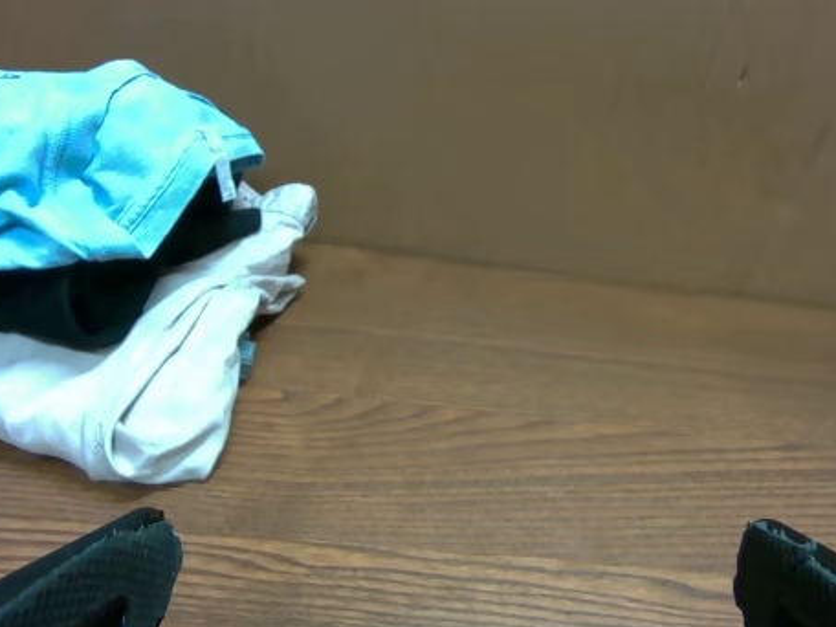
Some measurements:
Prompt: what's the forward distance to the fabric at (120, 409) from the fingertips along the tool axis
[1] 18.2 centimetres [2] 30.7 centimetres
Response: [1]

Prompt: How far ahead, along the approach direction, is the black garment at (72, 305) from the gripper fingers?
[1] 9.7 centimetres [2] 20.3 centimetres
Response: [2]

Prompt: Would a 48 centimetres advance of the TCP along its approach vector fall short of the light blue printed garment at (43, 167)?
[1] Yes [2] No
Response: [2]

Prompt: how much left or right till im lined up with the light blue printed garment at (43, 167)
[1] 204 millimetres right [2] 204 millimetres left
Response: [2]

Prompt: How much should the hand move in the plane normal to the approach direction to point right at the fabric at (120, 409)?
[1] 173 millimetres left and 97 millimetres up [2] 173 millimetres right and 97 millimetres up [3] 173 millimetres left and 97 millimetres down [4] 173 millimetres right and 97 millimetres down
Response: [3]

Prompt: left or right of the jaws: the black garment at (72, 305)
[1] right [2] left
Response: [2]

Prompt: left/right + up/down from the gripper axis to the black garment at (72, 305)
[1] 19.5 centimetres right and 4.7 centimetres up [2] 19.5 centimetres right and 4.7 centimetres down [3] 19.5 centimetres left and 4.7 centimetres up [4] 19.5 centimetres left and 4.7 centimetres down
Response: [4]

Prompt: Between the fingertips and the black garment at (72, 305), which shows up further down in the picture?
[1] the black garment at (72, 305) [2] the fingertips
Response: [2]

